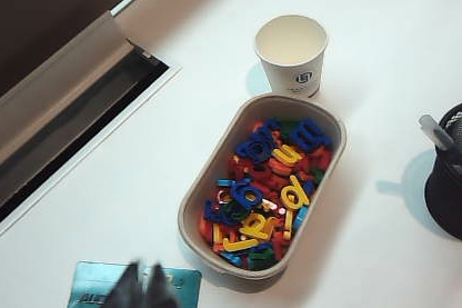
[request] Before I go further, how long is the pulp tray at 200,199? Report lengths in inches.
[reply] About 7.7 in
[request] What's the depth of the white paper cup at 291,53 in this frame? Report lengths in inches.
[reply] About 21.0 in
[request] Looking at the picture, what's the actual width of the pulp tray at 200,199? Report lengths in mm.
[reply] About 107 mm
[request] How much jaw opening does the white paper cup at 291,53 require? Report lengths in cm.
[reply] About 7.0 cm
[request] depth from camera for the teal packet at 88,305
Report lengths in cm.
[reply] About 48.6 cm
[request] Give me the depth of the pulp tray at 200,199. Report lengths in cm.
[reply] About 48.8 cm
